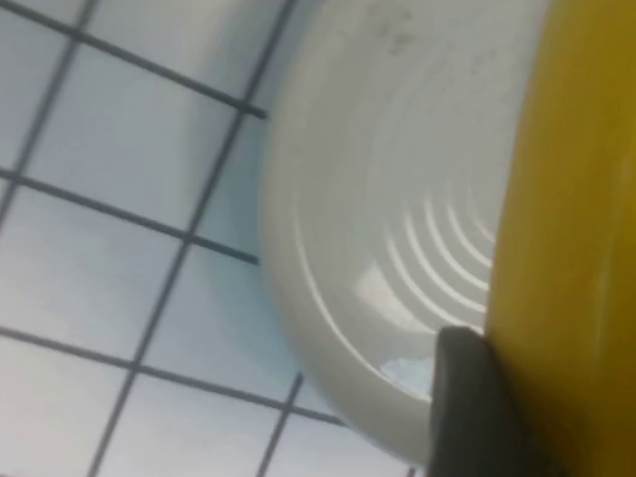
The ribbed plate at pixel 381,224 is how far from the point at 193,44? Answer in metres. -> ~0.078 m
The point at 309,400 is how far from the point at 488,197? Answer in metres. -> ~0.088 m
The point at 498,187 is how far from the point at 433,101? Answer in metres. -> ~0.036 m
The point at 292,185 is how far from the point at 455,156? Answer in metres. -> ~0.055 m
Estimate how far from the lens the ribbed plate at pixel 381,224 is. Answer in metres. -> ~0.234 m
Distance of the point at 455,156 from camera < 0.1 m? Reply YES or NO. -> NO
